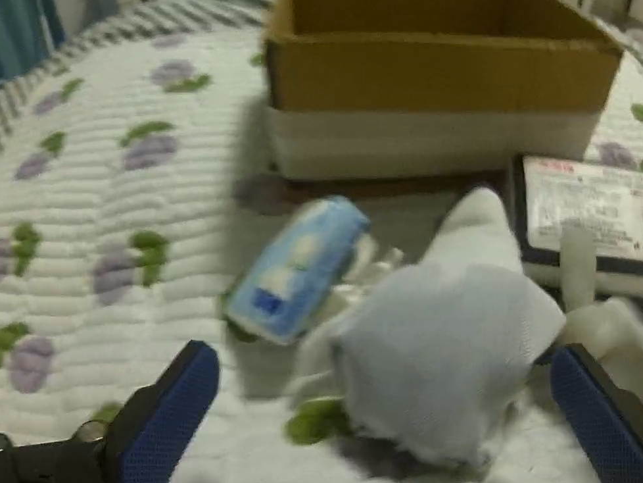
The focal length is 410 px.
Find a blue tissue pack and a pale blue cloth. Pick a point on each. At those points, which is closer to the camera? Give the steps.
Blue tissue pack: pixel (299, 276), depth: about 17.4 cm
Pale blue cloth: pixel (440, 349), depth: about 12.8 cm
Comparison: 12.8 < 17.4
Answer: pale blue cloth
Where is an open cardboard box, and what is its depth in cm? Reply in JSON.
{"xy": [434, 52], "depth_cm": 18.8}
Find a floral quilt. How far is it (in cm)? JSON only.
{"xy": [59, 250], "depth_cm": 23.1}
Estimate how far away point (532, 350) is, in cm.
12.6
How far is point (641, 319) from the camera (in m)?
0.167
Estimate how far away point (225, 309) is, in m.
0.209
